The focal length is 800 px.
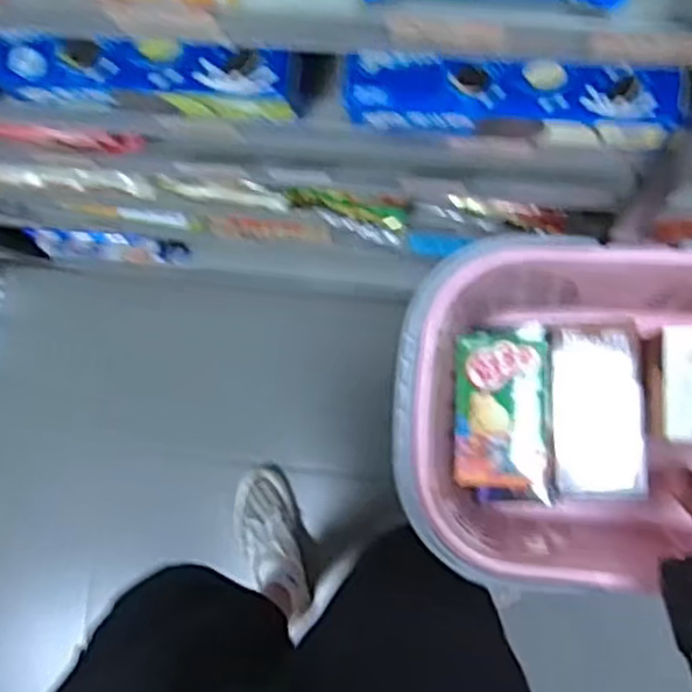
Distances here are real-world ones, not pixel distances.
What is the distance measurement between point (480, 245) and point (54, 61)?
0.388m

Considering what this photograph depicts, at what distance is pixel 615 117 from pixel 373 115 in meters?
0.158

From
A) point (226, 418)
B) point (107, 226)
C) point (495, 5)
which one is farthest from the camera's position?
point (226, 418)

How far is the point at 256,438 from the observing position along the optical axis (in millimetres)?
1991

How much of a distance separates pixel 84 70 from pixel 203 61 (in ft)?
0.275

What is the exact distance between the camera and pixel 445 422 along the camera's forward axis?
0.841m

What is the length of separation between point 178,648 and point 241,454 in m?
1.295

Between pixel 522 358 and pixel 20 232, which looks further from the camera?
pixel 20 232

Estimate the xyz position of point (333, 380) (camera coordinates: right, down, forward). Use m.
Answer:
(-0.024, 0.080, 1.929)

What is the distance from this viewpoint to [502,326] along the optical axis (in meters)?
0.912

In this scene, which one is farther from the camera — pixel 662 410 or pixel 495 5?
pixel 662 410

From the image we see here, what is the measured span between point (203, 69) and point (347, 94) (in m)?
0.099

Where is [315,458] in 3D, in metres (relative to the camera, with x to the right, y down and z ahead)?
(-0.069, 0.270, 1.957)

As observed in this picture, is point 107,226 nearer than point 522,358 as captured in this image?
No

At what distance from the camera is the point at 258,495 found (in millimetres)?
1435

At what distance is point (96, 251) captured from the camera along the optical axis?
1.372 m

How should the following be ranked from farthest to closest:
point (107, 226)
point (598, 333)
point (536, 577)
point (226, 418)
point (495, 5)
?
point (226, 418) → point (107, 226) → point (598, 333) → point (536, 577) → point (495, 5)

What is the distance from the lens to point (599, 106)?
480mm

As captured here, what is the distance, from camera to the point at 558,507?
90.8cm

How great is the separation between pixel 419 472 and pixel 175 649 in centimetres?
25.8

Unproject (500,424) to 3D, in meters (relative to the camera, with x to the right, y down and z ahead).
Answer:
(0.161, 0.080, 0.819)

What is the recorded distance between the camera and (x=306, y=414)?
1956mm

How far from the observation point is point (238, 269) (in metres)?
1.817
